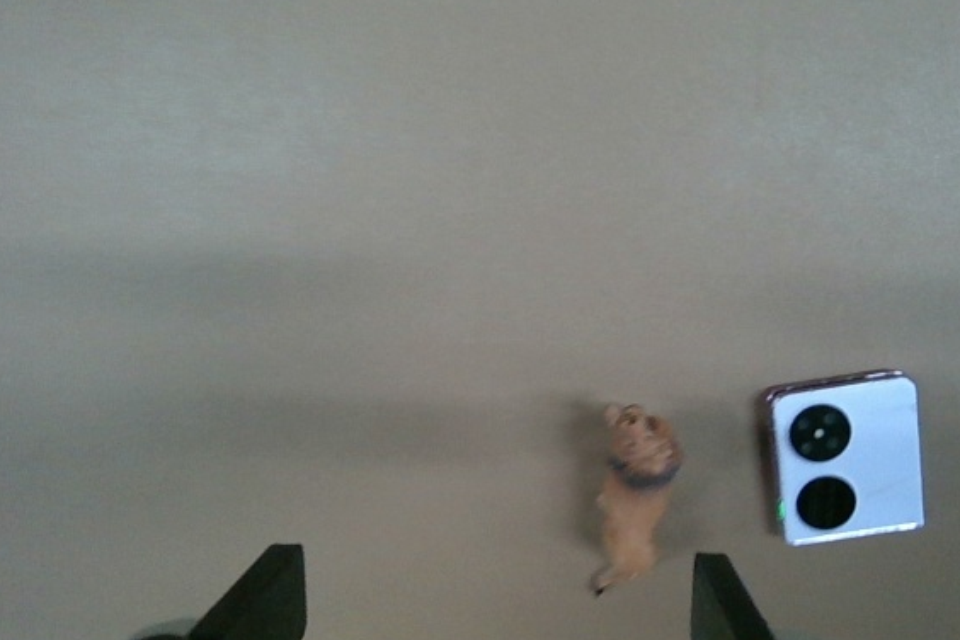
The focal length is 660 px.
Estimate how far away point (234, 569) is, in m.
0.383
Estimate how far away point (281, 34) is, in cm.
32.5
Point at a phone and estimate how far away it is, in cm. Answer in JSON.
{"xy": [845, 453], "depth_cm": 35.0}
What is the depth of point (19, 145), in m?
0.341
